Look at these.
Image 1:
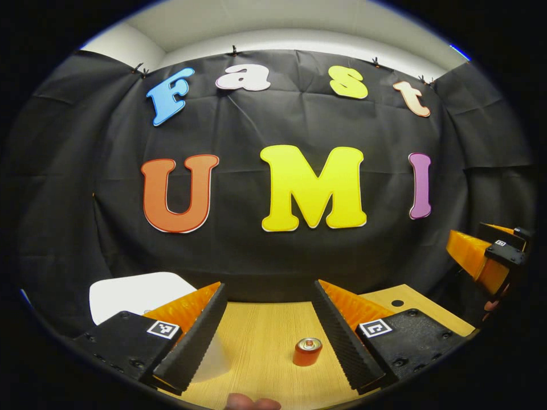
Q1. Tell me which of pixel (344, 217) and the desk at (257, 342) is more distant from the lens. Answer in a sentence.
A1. Of pixel (344, 217) and the desk at (257, 342), the one farther from the camera is pixel (344, 217).

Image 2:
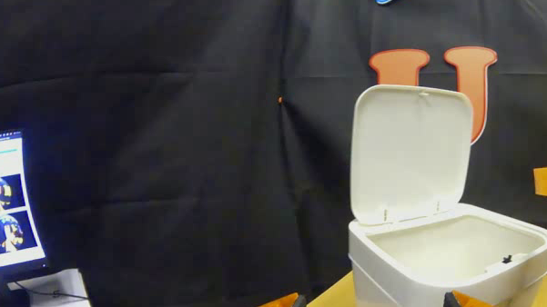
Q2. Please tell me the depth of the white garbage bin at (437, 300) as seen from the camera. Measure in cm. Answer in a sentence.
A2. The depth at the white garbage bin at (437, 300) is 16.6 cm.

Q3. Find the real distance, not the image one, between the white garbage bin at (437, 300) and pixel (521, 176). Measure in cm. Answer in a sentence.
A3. Pixel (521, 176) lies at a distance from the white garbage bin at (437, 300) of about 48.0 cm.

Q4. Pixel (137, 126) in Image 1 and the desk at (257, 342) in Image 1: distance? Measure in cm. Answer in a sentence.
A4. Between pixel (137, 126) in Image 1 and the desk at (257, 342) in Image 1, the distance is 101.3 cm.

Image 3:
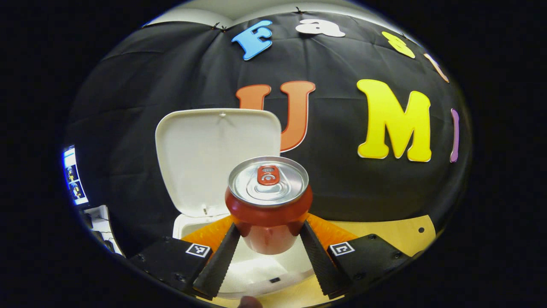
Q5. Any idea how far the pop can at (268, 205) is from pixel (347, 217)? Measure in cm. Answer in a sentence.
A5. From the pop can at (268, 205) to pixel (347, 217) it is 53.7 cm.

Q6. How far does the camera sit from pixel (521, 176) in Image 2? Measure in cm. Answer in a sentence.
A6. Measured from the camera, pixel (521, 176) in Image 2 is 43.8 cm away.

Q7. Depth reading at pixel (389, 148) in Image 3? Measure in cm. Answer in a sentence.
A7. The estimated depth of pixel (389, 148) in Image 3 from the camera is 32.1 cm.

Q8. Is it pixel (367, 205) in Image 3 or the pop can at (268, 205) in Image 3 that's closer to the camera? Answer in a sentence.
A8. From the camera's viewpoint, the closer of pixel (367, 205) in Image 3 and the pop can at (268, 205) in Image 3 is the pop can at (268, 205) in Image 3.

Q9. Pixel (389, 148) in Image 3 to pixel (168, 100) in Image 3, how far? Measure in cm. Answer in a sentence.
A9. As the crow flies, pixel (389, 148) in Image 3 to pixel (168, 100) in Image 3 is 91.8 cm.

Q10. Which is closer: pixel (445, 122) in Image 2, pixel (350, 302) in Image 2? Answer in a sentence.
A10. Looking at pixel (445, 122) in Image 2 and pixel (350, 302) in Image 2, what sits nearer the lens is pixel (445, 122) in Image 2.

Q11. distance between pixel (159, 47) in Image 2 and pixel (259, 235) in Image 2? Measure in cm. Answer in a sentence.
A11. Pixel (159, 47) in Image 2 and pixel (259, 235) in Image 2 sit about 64.0 cm from each other.

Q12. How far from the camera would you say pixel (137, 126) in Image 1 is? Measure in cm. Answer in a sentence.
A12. The camera sees pixel (137, 126) in Image 1 at a depth of 55.9 cm.

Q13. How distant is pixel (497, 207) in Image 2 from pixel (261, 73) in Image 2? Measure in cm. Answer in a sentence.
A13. The distance from pixel (261, 73) in Image 2 to pixel (497, 207) in Image 2 is 71.7 cm.

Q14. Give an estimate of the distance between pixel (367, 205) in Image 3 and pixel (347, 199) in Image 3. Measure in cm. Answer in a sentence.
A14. The vector from pixel (367, 205) in Image 3 to pixel (347, 199) in Image 3 has a length of 9.2 cm.

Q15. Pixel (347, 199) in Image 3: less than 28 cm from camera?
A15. no

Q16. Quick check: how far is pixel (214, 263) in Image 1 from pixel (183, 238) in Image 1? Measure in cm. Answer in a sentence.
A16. The 3D distance between pixel (214, 263) in Image 1 and pixel (183, 238) in Image 1 comes to 13.9 cm.

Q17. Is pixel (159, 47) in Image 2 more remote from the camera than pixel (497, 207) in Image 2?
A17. yes

